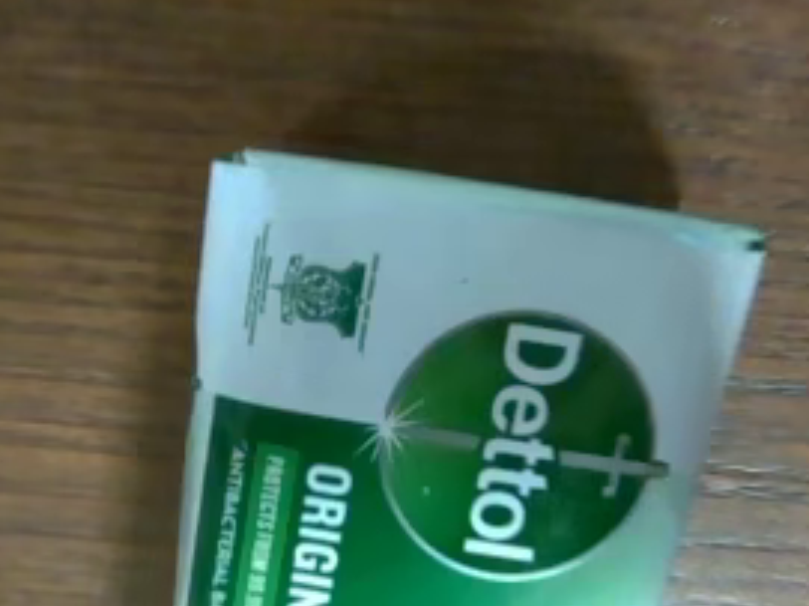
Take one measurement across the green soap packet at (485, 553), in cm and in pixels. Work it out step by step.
Physical size: about 5.2 cm
Endpoints: (182, 520), (666, 573)
Apparent size = sqrt((666 - 182)^2 + (573 - 520)^2) = 487 px
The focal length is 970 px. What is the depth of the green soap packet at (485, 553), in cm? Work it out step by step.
Depth = focal length * physical size / apparent size = 970 * 5.2 / 487 = 10.4 cm
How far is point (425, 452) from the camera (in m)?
0.099
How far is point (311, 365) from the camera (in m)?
0.098
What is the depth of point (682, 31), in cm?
11.5
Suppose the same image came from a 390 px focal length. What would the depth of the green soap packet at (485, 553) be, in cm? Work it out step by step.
Depth = focal length * physical size / apparent size = 390 * 5.2 / 487 = 4.2 cm
